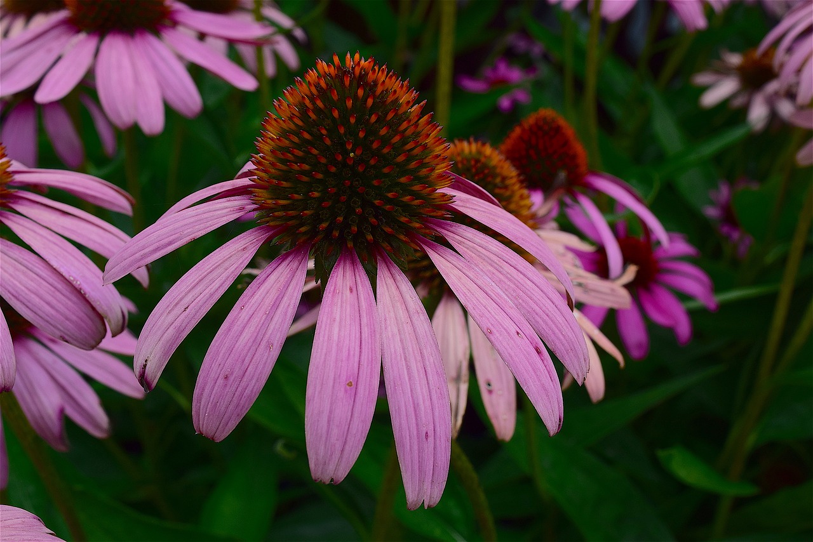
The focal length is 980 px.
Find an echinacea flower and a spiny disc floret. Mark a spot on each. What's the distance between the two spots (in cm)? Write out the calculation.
Echinacea flower: pixel (352, 235), depth ≈ 19.0 cm
Spiny disc floret: pixel (350, 162), depth ≈ 19.1 cm
Difference in the image plane ≈ 1.4 cm
Depth difference = 19.1 - 19.0 = 0.1 cm
Distance = √(difference in the image plane² + depth difference²) = √(1.4² + 0.1²) = 1.4 cm
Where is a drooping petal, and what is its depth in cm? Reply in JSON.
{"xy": [413, 386], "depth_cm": 16.7}
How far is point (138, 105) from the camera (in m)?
0.25
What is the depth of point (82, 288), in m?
0.19
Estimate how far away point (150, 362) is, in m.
0.17
